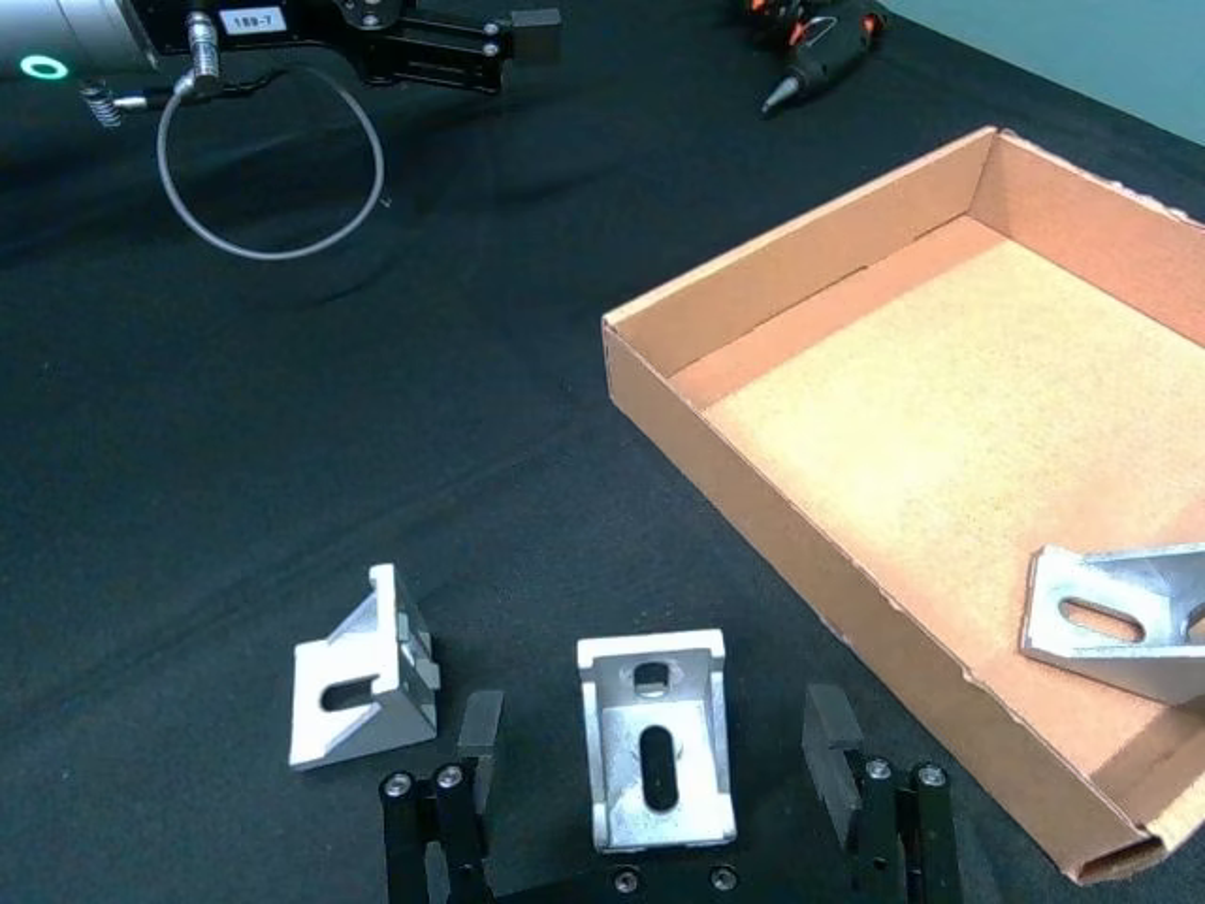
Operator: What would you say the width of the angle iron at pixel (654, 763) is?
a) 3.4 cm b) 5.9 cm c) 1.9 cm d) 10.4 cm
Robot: a
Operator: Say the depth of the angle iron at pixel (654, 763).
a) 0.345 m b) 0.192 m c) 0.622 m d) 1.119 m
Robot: b
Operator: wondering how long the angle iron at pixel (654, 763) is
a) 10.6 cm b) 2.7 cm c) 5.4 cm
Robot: c
